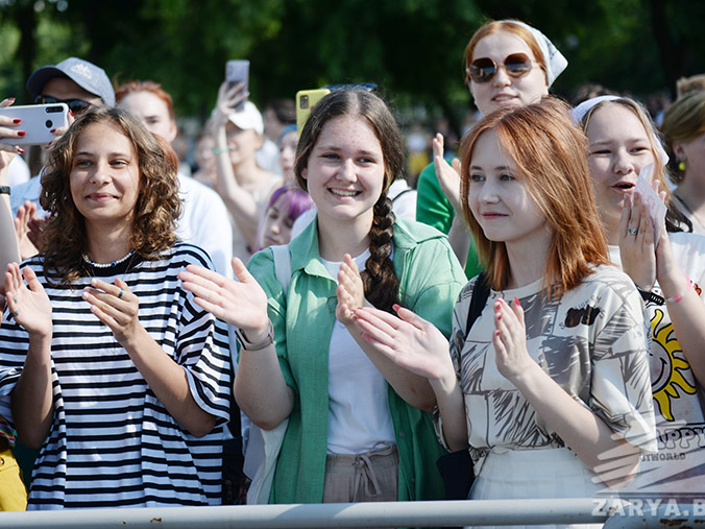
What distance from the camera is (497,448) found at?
8.49 feet

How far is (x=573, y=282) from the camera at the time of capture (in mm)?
2548

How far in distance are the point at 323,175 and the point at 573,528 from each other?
1399mm

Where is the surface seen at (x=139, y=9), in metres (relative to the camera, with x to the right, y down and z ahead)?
(-4.28, -5.11, 17.53)

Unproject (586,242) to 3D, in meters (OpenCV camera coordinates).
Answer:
(0.70, -0.07, 2.62)

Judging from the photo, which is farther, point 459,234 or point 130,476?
point 459,234

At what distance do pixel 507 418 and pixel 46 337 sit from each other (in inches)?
58.0

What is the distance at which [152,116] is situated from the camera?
4852 millimetres

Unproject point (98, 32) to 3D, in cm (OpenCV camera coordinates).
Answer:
(-502, -458, 1726)

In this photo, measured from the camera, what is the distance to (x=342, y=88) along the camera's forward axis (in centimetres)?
330

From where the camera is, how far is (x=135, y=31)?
57.0 ft

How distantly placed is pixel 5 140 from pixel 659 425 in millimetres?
2782

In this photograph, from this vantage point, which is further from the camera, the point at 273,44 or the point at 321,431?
the point at 273,44

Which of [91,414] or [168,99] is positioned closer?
[91,414]

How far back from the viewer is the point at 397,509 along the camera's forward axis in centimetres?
217

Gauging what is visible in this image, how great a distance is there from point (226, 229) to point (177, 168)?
527mm

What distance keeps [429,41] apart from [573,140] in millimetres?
14436

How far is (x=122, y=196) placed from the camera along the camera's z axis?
314 centimetres

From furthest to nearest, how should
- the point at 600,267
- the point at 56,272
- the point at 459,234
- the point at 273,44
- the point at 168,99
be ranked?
1. the point at 273,44
2. the point at 168,99
3. the point at 459,234
4. the point at 56,272
5. the point at 600,267

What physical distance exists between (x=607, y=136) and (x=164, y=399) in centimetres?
182

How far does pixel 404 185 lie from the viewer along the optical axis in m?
4.33

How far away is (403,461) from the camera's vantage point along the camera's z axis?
2841 millimetres

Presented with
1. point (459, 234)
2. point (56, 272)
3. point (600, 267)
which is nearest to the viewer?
point (600, 267)
